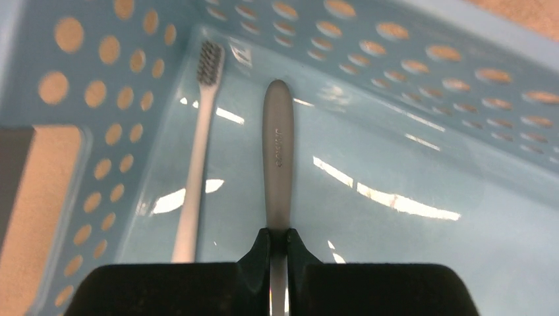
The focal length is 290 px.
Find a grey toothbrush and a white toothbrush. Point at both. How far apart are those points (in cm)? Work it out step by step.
Grey toothbrush: at (278, 120), depth ≈ 13.4 cm
White toothbrush: at (212, 54), depth ≈ 13.0 cm
Offset across the image ≈ 4.2 cm
Depth offset = 13.4 − 13.0 = 0.4 cm
Straight-line distance = √(offset across the image² + depth offset²) = √(4.2² + 0.4²) = 4.2 cm
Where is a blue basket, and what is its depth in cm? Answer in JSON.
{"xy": [422, 80], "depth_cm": 9.8}
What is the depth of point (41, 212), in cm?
15.5
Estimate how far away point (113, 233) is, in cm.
13.5
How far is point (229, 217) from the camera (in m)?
0.151
